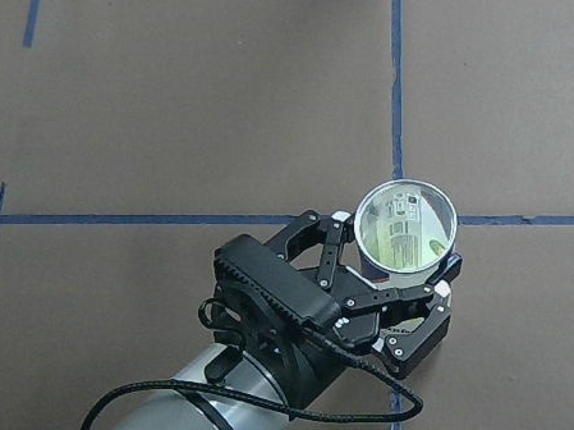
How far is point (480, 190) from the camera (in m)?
0.907
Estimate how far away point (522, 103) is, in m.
0.944
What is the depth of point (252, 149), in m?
0.928
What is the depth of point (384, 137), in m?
0.931
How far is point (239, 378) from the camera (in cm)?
56.6
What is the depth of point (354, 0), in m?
0.992
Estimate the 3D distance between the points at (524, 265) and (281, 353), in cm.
38.9
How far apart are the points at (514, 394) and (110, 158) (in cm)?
48.0
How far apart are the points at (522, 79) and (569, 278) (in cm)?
23.2
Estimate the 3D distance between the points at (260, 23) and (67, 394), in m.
0.450
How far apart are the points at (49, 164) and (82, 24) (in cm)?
17.2
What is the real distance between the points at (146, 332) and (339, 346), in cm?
32.3
